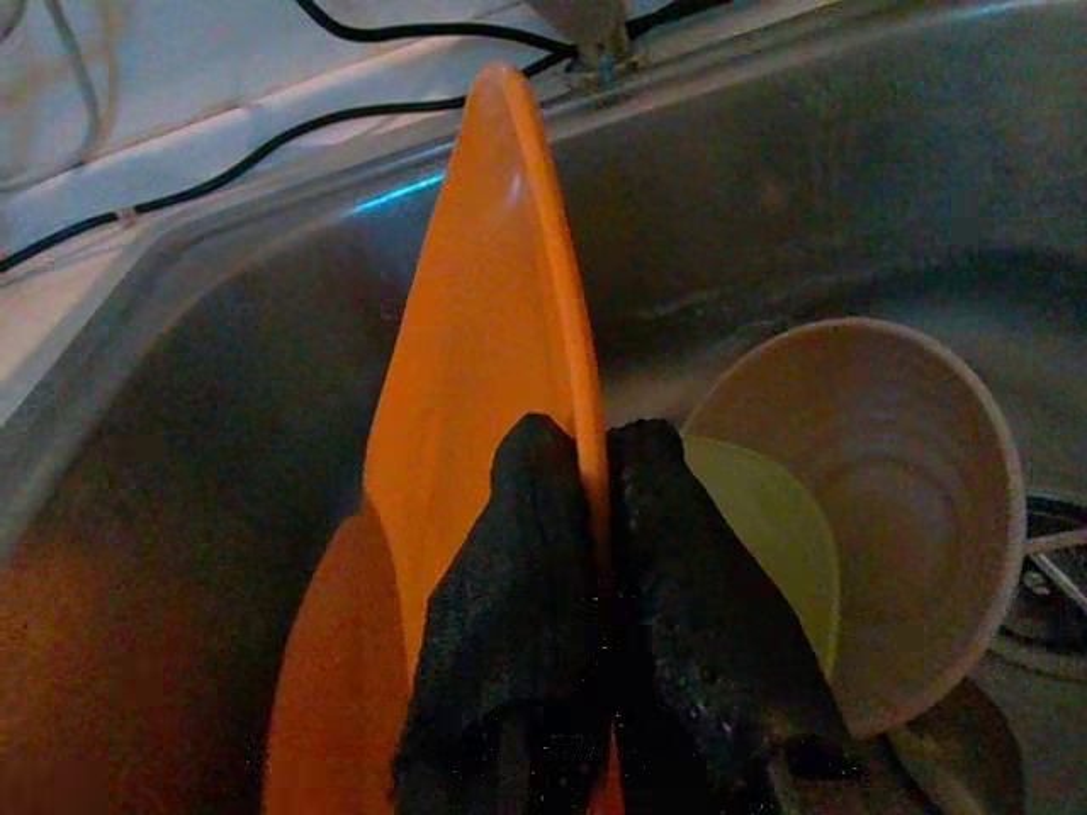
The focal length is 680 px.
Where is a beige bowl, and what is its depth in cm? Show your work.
Location: (870, 411)
Edges: (793, 331), (975, 661)
Span in the image = sqrt((975 - 793)**2 + (661 - 331)**2) = 377 px
True span ~ 14.7 cm
Depth = focal length * true span / span in the image = 680 * 14.7 / 377 = 26.5 cm
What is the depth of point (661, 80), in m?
0.333
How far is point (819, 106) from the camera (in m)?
0.319
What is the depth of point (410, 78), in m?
0.388
